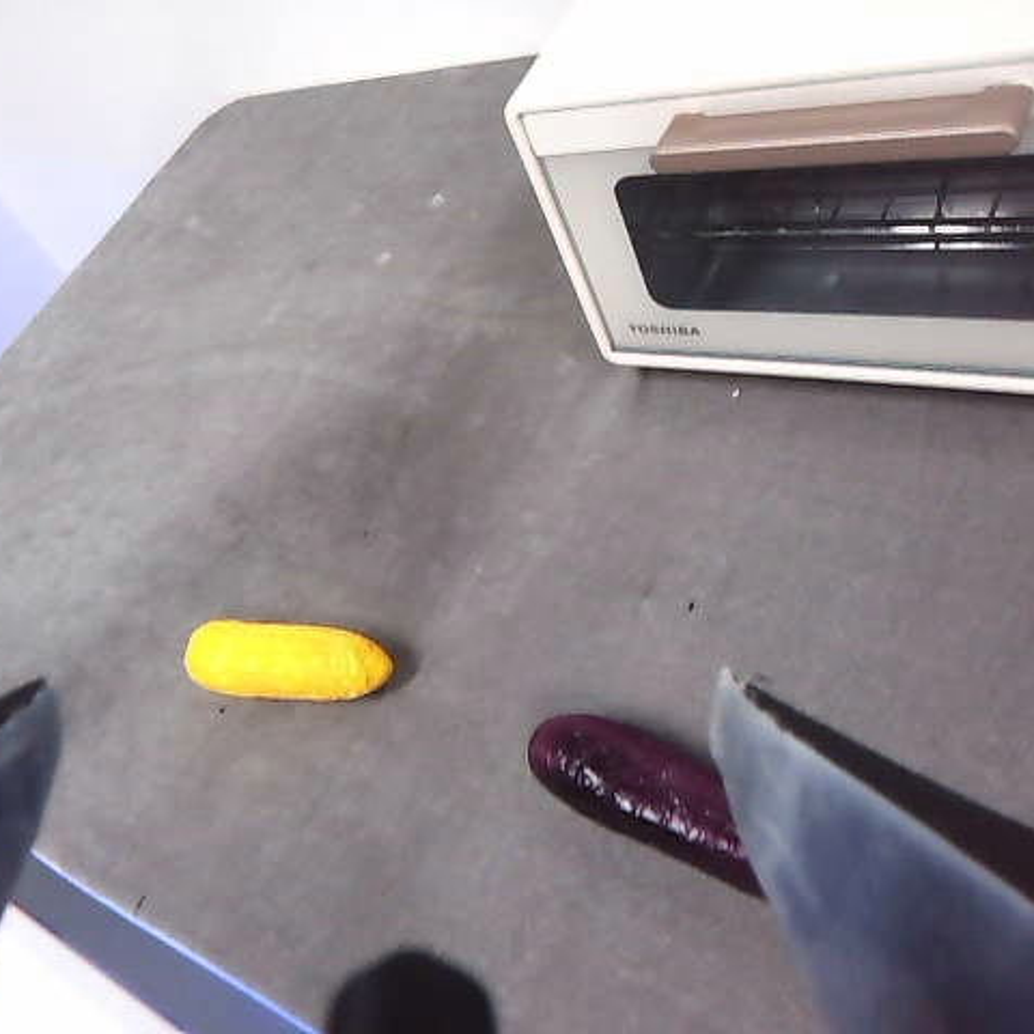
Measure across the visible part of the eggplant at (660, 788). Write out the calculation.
Real size ≈ 4.3 cm
Opposite edges: (635, 839), (680, 748)
Size in the image = √((680 - 635)² + (839 - 748)²) = 102 px
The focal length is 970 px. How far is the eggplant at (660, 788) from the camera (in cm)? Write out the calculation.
Depth = focal length · real size / size in the image = 970 · 4.3 / 102 = 40.9 cm
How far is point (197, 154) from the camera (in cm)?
107.1
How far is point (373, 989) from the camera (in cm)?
38.5
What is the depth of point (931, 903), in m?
0.075
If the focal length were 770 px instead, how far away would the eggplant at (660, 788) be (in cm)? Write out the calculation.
Depth = focal length · real size / size in the image = 770 · 4.3 / 102 = 32.5 cm
